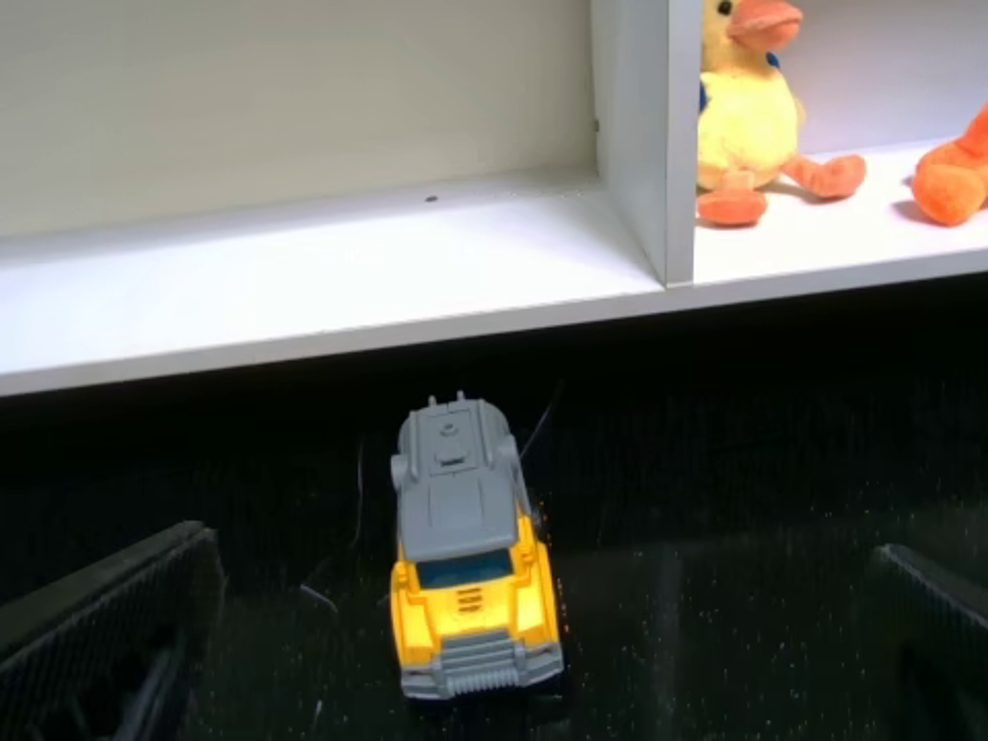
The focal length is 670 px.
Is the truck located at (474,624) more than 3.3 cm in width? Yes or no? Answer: Yes.
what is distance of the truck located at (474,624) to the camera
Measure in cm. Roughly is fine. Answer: It's 22 cm away.
